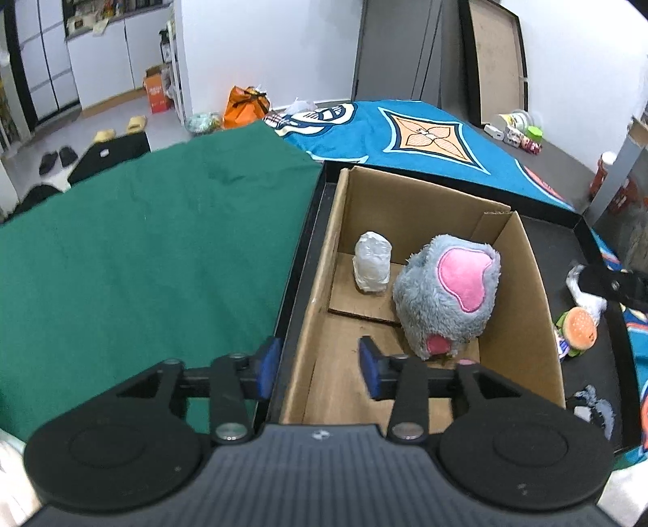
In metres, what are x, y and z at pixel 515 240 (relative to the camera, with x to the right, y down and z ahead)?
(0.153, -0.024, 0.199)

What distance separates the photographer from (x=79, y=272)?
265 mm

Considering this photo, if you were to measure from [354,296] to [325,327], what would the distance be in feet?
0.121

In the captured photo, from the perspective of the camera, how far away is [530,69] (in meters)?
0.634

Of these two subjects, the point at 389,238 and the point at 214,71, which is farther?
the point at 214,71

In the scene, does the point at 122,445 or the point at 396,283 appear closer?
the point at 122,445

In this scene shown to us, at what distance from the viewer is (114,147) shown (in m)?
0.838

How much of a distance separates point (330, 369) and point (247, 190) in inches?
9.71

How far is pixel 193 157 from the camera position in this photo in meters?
0.406

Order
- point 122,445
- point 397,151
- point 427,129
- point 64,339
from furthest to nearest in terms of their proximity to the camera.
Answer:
1. point 427,129
2. point 397,151
3. point 64,339
4. point 122,445

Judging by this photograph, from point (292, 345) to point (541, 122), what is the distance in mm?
1047

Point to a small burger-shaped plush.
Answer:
(577, 328)

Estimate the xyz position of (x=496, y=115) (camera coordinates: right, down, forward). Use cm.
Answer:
(46.1, -40.4, 61.1)

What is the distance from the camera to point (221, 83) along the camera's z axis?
43.22 inches

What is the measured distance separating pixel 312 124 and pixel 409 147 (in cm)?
16.8

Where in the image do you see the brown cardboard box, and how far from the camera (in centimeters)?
(522, 283), 18.1 centimeters

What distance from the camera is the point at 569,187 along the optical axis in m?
0.503

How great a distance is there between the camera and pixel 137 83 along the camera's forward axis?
1643mm

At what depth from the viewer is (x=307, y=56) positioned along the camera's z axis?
1.195 meters
